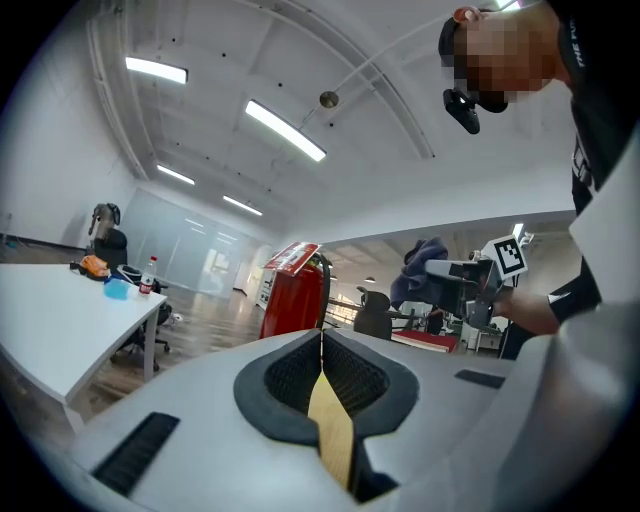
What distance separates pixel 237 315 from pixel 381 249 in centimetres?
500.1

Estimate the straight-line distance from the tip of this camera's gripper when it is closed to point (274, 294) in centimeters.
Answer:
25.1

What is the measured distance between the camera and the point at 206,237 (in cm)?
429.2

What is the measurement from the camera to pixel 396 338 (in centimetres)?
170.2

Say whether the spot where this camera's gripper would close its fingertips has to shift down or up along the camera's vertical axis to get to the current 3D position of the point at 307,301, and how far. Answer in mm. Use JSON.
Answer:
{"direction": "down", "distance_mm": 46}

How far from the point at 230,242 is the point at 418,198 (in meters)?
5.448

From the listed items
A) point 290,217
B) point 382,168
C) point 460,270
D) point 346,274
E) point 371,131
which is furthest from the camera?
point 346,274

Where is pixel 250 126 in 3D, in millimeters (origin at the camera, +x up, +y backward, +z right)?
(2659, -2377, -1452)

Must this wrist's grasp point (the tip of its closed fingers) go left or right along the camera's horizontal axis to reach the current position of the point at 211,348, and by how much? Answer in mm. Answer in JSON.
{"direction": "left", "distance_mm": 1413}

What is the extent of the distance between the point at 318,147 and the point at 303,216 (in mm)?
3019

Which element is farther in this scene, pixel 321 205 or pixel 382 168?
pixel 321 205

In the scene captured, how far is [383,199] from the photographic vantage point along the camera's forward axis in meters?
2.485

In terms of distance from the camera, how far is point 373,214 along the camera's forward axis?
256.0cm

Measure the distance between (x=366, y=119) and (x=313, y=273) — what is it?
2784 millimetres

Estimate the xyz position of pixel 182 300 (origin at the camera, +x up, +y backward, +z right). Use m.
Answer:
(-1.034, -2.689, -3.194)

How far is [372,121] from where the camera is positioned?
6.128 ft

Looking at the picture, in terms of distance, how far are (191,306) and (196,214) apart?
314.8 centimetres

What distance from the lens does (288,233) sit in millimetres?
5248

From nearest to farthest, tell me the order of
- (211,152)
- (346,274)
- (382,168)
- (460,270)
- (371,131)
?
(460,270) → (371,131) → (382,168) → (211,152) → (346,274)

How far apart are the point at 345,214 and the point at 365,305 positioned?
8.602 ft

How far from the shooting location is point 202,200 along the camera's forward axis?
419.2 cm

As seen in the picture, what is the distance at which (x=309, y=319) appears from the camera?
0.318 m

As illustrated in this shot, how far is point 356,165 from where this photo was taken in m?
2.897

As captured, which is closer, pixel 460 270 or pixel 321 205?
pixel 460 270

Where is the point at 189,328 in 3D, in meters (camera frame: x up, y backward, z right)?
(-1.096, -1.716, -1.977)

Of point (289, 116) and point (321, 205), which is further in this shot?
point (321, 205)

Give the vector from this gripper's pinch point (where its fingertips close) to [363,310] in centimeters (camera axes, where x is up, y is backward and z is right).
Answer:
(-26.2, -71.5, 23.5)
